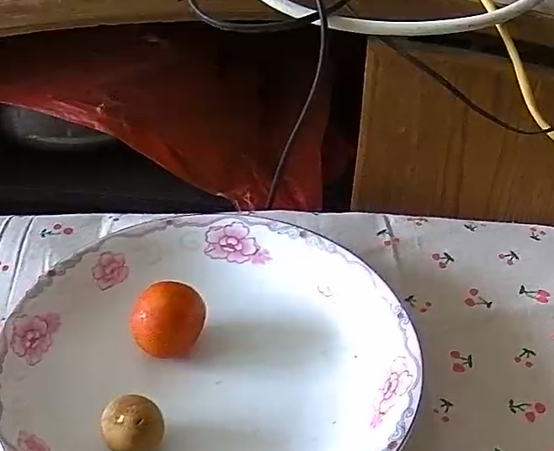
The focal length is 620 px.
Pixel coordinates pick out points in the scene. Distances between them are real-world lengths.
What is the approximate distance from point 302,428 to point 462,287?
0.420 feet

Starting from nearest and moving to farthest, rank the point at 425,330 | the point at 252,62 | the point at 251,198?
the point at 425,330 → the point at 251,198 → the point at 252,62

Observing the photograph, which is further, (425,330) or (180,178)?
(180,178)

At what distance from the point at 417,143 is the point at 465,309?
0.10m

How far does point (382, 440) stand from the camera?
22.3 centimetres

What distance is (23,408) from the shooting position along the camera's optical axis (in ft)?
0.77

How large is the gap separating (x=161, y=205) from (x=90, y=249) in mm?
153

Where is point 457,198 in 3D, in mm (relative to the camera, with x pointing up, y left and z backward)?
(20, -111, -375)

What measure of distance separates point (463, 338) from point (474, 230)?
7.8 cm

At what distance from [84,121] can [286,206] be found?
0.528ft

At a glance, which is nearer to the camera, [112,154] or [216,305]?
[216,305]

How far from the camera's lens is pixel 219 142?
46.3 centimetres

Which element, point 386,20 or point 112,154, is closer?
point 386,20

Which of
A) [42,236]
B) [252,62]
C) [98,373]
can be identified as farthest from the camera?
[252,62]

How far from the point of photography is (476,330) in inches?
12.01

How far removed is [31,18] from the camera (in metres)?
0.33

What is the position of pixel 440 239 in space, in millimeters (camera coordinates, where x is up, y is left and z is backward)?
(-5, -93, -349)

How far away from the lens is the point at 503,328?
0.30 meters

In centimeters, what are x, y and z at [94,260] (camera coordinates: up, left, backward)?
(-1.6, 9.0, -30.3)

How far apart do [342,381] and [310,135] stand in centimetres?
26.7

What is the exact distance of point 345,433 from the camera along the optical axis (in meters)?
0.24

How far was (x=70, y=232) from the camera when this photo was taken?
0.35 m

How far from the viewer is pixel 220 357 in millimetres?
281
